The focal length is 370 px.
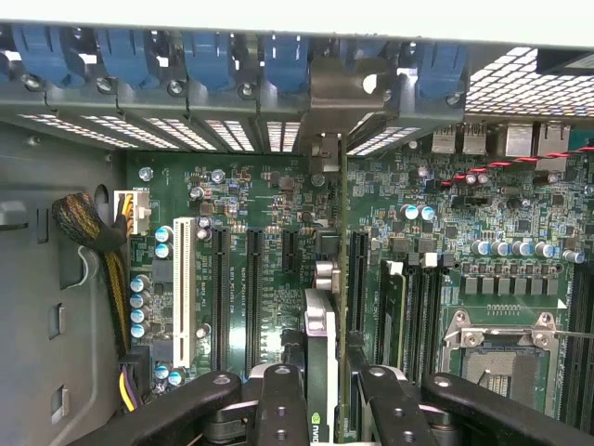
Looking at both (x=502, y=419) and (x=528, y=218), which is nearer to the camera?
(x=502, y=419)

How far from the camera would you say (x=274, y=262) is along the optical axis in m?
0.221

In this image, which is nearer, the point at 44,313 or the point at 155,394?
the point at 44,313

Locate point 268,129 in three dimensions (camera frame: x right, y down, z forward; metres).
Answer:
(-0.010, -0.037, 0.136)

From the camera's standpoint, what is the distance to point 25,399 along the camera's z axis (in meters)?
0.141

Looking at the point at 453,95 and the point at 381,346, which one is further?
the point at 381,346

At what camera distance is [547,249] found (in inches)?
8.63

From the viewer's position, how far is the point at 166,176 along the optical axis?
0.703 feet

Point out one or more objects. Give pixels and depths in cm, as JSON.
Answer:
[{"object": "graphics card", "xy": [318, 354], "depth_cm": 13.0}, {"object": "green motherboard", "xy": [278, 203], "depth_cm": 21.9}]

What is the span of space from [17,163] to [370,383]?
0.143 metres

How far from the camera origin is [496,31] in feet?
0.223

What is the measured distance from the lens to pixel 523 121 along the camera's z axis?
18.8 cm

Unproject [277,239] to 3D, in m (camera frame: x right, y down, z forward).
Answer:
(-0.011, 0.007, 0.220)

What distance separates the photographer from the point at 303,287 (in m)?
0.223

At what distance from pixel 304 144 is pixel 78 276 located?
123 millimetres

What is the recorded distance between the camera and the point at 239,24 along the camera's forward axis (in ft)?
0.216

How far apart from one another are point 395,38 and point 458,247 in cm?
18.3

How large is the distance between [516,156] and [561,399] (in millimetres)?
166
